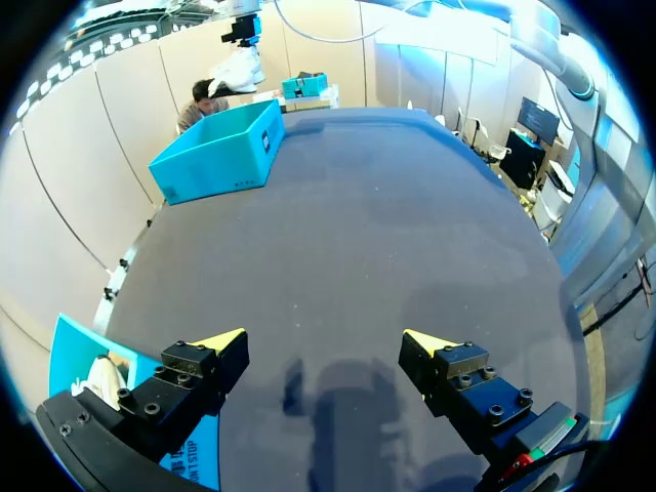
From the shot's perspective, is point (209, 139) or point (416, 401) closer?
point (416, 401)

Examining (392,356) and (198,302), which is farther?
(198,302)

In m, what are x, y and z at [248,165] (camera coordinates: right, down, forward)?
(-0.169, -0.187, 0.426)

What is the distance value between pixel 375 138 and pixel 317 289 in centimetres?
53.2

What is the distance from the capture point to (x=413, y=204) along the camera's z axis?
1.289 ft

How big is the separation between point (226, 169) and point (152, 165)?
0.705 ft

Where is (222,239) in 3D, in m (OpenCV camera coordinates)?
(-0.195, -0.022, 0.377)

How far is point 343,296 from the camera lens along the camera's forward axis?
287 millimetres

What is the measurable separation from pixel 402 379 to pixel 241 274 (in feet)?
0.90

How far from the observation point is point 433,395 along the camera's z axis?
0.07 metres

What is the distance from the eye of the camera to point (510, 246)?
307 millimetres

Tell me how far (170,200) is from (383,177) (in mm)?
557

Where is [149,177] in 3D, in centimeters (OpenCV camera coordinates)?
(-176.6, -73.2, 153.3)

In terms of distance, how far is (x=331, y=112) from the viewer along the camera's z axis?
833 mm

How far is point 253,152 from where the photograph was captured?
15.91 inches

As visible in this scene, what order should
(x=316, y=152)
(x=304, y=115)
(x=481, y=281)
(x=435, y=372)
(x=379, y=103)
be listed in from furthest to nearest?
(x=379, y=103)
(x=304, y=115)
(x=316, y=152)
(x=481, y=281)
(x=435, y=372)

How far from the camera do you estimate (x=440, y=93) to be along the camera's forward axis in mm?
1503

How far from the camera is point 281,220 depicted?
1.286ft

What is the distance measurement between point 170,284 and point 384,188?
46.6 cm

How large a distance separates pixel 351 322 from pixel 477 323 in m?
0.18

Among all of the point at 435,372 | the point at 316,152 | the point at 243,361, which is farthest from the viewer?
the point at 316,152

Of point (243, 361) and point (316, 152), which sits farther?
point (316, 152)

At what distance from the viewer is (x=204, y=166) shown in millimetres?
410
